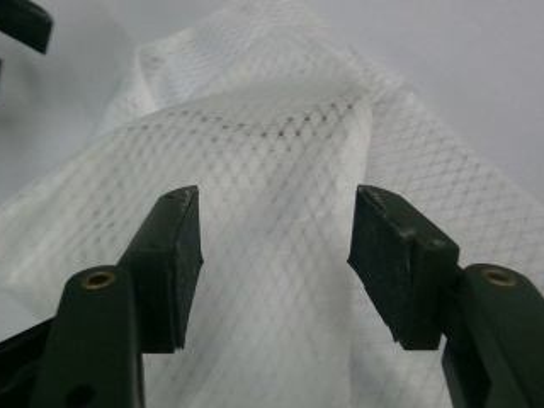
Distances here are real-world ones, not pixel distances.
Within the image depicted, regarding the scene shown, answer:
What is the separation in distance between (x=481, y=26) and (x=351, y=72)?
7.9 centimetres

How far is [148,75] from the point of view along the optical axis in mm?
243

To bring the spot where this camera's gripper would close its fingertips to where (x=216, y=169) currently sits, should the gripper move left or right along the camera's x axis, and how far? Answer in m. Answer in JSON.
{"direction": "left", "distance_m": 0.027}

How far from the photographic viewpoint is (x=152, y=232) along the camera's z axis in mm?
73

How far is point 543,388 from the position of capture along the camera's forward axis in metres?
0.049

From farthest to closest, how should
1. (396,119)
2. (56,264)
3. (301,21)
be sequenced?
(301,21), (396,119), (56,264)

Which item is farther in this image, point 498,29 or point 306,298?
point 498,29

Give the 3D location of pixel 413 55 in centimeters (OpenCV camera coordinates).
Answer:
(8.1, -8.5, 21.5)

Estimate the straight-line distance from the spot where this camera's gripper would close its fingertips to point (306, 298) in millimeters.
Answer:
52

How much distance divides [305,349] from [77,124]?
200 mm

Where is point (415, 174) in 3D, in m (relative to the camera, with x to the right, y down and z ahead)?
(0.069, -0.014, 0.181)

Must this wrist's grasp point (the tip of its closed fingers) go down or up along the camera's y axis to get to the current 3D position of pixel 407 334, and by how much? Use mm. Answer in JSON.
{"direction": "down", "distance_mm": 19}

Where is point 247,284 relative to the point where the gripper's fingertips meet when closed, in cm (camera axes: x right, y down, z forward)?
(-1.4, 2.7, 3.8)

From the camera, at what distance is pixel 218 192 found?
150mm

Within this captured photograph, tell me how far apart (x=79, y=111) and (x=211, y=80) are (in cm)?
9.4

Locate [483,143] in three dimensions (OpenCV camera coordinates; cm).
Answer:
(10.2, -2.9, 18.2)

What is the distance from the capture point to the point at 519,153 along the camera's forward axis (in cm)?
17.7

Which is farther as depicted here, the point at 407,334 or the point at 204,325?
the point at 204,325

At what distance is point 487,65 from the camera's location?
202 mm

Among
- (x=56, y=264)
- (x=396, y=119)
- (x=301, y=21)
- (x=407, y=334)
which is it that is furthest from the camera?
(x=301, y=21)

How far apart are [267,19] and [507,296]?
0.771 feet

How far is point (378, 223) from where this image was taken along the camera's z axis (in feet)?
0.275

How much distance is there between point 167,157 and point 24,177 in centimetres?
12.8

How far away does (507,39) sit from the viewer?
207mm

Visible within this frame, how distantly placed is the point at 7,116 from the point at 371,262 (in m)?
0.279

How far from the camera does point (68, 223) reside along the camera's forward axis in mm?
145

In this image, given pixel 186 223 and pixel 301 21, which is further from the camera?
pixel 301 21
